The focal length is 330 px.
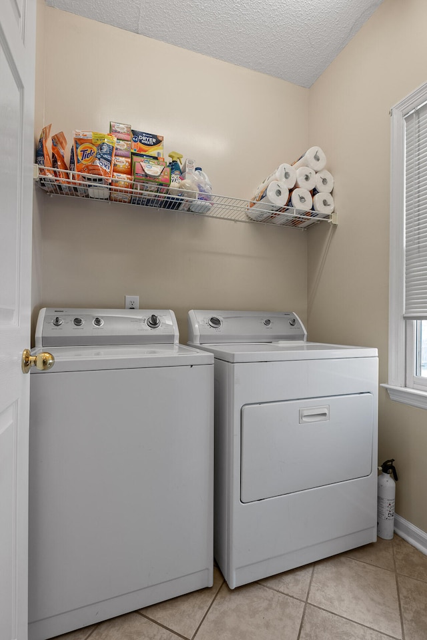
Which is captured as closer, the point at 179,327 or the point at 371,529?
the point at 371,529

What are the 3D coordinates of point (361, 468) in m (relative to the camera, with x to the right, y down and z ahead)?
(0.67, 0.68, 1.49)

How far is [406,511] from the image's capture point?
1.58m

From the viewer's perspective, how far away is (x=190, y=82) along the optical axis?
2.05 meters

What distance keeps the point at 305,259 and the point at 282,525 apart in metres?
1.71

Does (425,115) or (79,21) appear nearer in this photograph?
(425,115)

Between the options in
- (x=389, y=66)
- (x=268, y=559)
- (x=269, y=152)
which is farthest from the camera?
(x=269, y=152)

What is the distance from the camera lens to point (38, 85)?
1.59 m

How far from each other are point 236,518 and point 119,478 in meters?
0.48

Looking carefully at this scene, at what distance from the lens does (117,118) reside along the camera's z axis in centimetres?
188

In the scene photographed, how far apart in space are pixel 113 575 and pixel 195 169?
1.86m

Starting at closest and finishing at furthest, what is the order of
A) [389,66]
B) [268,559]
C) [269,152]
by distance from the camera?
[268,559]
[389,66]
[269,152]

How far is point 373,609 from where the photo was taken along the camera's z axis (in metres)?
1.18

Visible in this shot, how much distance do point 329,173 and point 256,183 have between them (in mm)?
470

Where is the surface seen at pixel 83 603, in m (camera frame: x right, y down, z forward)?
(-0.43, 0.94, 1.09)

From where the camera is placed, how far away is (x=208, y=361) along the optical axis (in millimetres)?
1254

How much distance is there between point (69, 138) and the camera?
1783mm

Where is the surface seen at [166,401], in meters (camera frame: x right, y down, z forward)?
(-0.17, 0.29, 1.18)

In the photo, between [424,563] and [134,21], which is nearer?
[424,563]

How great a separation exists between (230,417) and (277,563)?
0.65 meters

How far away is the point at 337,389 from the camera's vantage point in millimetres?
1446

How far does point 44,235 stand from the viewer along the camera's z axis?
175 cm

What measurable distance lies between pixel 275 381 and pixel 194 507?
569mm
